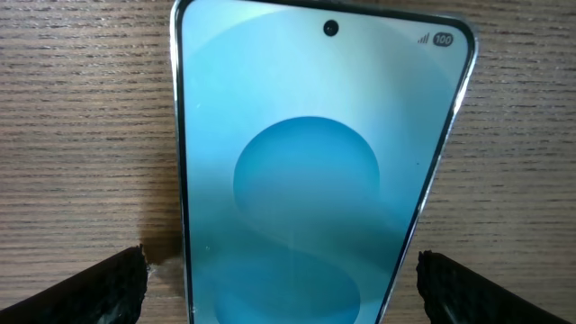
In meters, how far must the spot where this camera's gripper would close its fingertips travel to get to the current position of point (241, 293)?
0.019

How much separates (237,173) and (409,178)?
0.049 meters

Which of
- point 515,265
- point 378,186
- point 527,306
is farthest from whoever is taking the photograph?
point 515,265

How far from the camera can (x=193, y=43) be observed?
6.7 centimetres

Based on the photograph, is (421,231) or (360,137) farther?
(421,231)

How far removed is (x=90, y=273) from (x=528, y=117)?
0.425 ft

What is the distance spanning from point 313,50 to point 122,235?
0.084 m

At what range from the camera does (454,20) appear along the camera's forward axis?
73mm

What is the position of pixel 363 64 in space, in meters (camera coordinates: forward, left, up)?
(0.071, -0.018, 0.024)

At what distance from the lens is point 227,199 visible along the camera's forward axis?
84 millimetres

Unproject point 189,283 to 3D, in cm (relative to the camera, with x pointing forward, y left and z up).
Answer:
(9.7, 3.3, -4.1)

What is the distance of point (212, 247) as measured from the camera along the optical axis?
90 millimetres

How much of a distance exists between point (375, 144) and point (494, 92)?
0.128ft

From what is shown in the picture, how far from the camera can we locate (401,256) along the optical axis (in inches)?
3.82

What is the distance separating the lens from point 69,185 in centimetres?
8.8

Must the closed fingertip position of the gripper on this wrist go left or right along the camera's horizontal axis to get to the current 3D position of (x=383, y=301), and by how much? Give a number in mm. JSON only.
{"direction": "right", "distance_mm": 35}

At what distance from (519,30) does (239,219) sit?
0.304ft

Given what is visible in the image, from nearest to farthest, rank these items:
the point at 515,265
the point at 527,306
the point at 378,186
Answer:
the point at 527,306 → the point at 378,186 → the point at 515,265

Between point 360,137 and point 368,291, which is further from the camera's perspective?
point 368,291

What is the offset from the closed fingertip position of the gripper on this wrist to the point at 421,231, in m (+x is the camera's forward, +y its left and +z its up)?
(0.006, -0.047, 0.010)

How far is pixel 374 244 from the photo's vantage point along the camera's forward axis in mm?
93

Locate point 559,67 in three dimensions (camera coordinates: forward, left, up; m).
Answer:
(0.082, -0.076, 0.027)

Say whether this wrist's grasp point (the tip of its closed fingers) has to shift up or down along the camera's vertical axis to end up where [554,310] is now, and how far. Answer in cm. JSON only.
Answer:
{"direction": "down", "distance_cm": 2.9}

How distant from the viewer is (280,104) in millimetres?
73

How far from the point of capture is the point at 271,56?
69 millimetres

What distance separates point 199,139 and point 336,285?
0.066 metres
